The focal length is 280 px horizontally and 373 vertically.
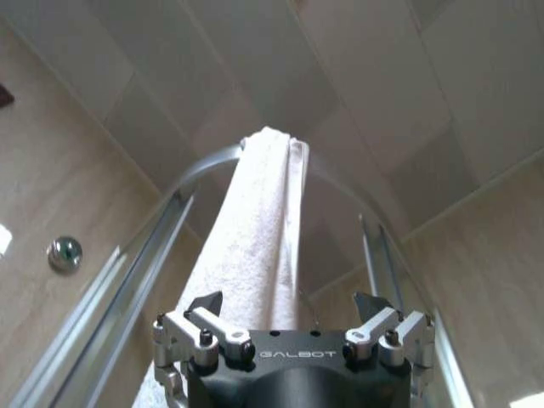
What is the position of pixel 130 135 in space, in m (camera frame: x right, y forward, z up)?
(-0.650, 1.231, 0.247)

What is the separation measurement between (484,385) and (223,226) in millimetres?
879

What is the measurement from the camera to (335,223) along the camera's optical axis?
50.70 inches

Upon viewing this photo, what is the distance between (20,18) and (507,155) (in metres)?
1.956

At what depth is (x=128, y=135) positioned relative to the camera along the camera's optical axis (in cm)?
123.2

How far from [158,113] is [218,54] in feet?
1.105

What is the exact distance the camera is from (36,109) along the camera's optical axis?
3.412 feet

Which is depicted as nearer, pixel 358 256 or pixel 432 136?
pixel 432 136

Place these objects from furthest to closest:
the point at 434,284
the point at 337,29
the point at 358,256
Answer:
1. the point at 358,256
2. the point at 434,284
3. the point at 337,29

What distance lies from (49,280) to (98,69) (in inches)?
25.82

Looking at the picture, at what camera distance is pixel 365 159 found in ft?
3.802

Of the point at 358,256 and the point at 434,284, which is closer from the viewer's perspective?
the point at 434,284

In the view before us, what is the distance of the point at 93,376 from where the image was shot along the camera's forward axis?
0.476 m

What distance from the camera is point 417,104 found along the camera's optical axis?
1045mm

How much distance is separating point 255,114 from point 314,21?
0.340 meters

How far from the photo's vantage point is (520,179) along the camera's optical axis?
107.2 cm

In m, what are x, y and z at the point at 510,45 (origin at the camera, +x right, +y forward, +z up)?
(0.796, 0.936, 0.417)

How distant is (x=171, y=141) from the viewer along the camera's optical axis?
1221 mm

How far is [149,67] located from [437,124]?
1146 mm

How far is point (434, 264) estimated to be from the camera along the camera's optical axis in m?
1.125

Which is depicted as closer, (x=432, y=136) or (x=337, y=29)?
(x=337, y=29)

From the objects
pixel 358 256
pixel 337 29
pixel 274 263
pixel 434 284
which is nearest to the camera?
pixel 274 263

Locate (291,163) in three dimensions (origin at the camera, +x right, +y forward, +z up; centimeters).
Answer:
(3.9, 70.6, 8.7)
